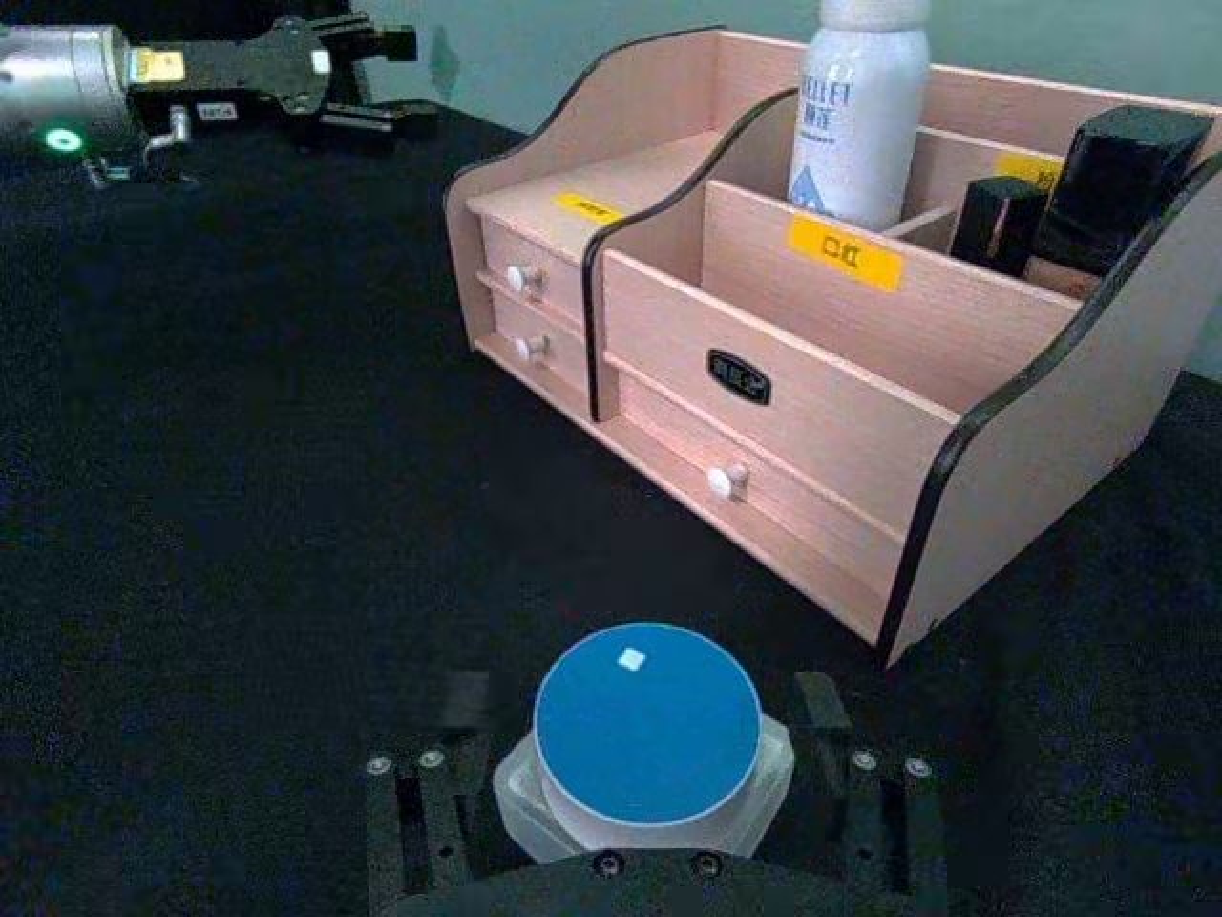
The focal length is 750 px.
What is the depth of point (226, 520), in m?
0.320
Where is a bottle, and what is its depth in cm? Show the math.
Location: (867, 58)
Edge pixels: (801, 101), (920, 118)
Apparent size = √((920 - 801)² + (118 - 101)²) = 120 px
Physical size ≈ 4.2 cm
Distance from the camera = focal length · physical size / apparent size = 750 · 4.2 / 120 = 26.2 cm
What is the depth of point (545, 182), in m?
0.388
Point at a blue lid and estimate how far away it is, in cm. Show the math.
Location: (646, 711)
Edge pixels: (535, 725), (760, 725)
Apparent size = 760 - 535 = 225 px
Physical size ≈ 5.2 cm
Distance from the camera = focal length · physical size / apparent size = 750 · 5.2 / 225 = 17.3 cm
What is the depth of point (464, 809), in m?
0.127
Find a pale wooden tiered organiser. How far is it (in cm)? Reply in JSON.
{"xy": [587, 258], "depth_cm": 30.3}
